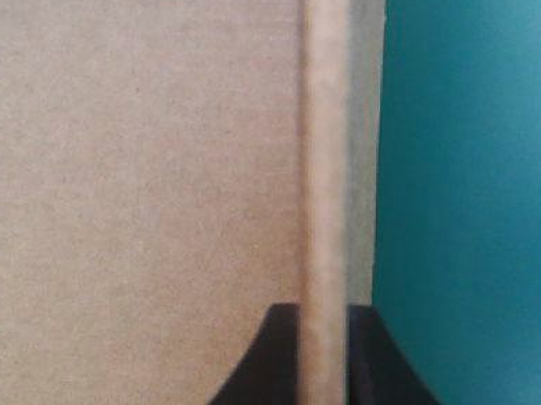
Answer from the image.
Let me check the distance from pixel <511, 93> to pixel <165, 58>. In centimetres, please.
roughly 10.3 cm

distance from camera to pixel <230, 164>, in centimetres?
About 18.4 cm from the camera.

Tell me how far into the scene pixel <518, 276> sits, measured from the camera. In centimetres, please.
Depth: 20.5 cm.

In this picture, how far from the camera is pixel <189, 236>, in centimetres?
Roughly 19.1 cm from the viewpoint.

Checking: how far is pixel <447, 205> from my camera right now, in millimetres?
It's 214 mm away.

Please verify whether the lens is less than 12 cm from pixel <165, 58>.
no

